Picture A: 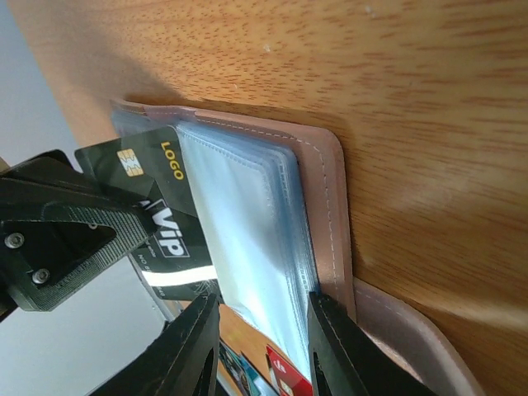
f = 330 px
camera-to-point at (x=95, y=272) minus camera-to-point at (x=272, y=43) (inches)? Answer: The distance from the camera to the point at (x=95, y=272) exceeds that to the point at (x=272, y=43) by 3.3 in.
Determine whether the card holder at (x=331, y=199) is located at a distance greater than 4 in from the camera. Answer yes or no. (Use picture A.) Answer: no
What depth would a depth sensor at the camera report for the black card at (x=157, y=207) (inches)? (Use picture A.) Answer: The distance from the camera to the black card at (x=157, y=207) is 5.5 in.
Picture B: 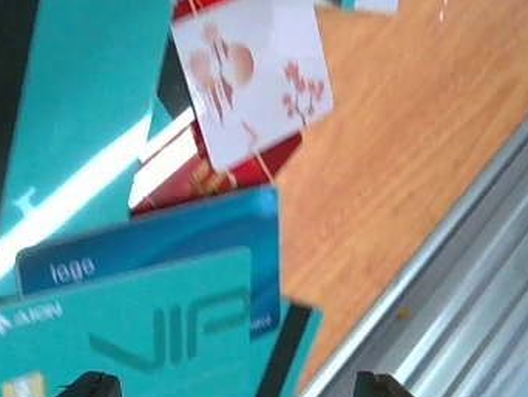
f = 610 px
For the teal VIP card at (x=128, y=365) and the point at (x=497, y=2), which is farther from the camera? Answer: Out of the teal VIP card at (x=128, y=365) and the point at (x=497, y=2), the one further from the camera is the point at (x=497, y=2).
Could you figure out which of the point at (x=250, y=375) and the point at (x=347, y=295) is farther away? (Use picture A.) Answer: Of the two, the point at (x=250, y=375) and the point at (x=347, y=295), the farther is the point at (x=250, y=375).
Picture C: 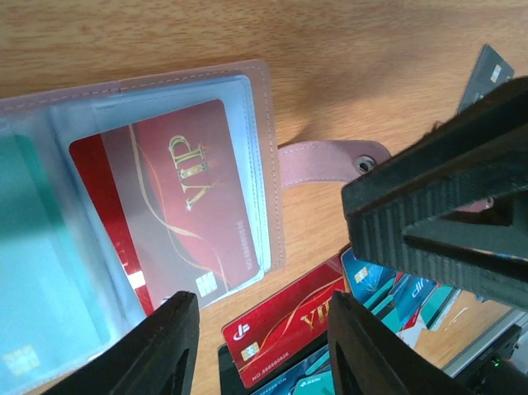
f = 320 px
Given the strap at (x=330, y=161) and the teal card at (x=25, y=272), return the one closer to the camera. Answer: Out of the strap at (x=330, y=161) and the teal card at (x=25, y=272), closest to the camera is the teal card.
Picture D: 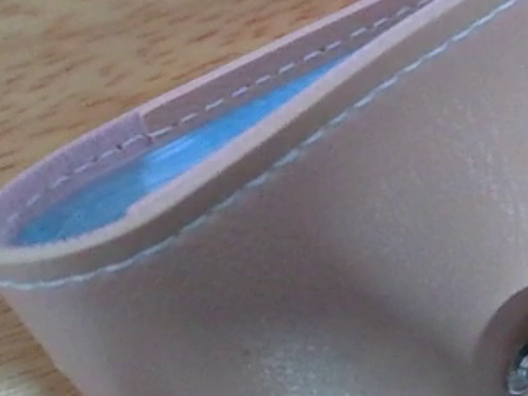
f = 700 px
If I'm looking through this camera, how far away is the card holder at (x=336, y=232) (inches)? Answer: The card holder at (x=336, y=232) has a depth from the camera of 2.6 in.
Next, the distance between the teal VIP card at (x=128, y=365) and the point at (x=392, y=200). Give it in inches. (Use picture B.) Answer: The distance from the teal VIP card at (x=128, y=365) to the point at (x=392, y=200) is 4.9 in.
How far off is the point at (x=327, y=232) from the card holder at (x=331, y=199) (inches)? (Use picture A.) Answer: The Euclidean distance from the card holder at (x=331, y=199) to the point at (x=327, y=232) measures 0.4 in.
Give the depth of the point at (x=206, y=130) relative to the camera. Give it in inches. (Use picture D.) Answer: In camera coordinates, the point at (x=206, y=130) has a depth of 2.9 in.
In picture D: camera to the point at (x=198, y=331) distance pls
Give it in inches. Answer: From where the picture was taken, the point at (x=198, y=331) is about 2.5 in away.
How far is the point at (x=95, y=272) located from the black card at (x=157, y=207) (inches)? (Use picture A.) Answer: In the real scene, the point at (x=95, y=272) and the black card at (x=157, y=207) are separated by 1.9 in, point to point.
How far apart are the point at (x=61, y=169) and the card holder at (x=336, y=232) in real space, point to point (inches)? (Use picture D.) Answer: The direct distance between the point at (x=61, y=169) and the card holder at (x=336, y=232) works out to 1.1 in.
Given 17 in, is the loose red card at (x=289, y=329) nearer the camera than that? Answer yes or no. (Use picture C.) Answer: yes
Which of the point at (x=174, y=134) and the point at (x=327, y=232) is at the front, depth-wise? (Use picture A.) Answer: Depth-wise, of the point at (x=174, y=134) and the point at (x=327, y=232), the nearer is the point at (x=327, y=232).
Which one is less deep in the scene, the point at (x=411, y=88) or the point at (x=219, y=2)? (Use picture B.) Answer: In the comparison between the point at (x=411, y=88) and the point at (x=219, y=2), the closer to the camera is the point at (x=219, y=2).
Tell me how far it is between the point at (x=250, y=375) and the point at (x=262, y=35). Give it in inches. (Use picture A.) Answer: The 3D distance between the point at (x=250, y=375) and the point at (x=262, y=35) comes to 9.8 in.
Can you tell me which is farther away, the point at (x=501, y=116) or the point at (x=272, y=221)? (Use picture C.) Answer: Comparing the point at (x=272, y=221) and the point at (x=501, y=116), the more distant object is the point at (x=272, y=221).
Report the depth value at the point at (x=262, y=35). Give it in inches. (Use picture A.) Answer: Relative to the camera, the point at (x=262, y=35) sits at a depth of 2.7 in.
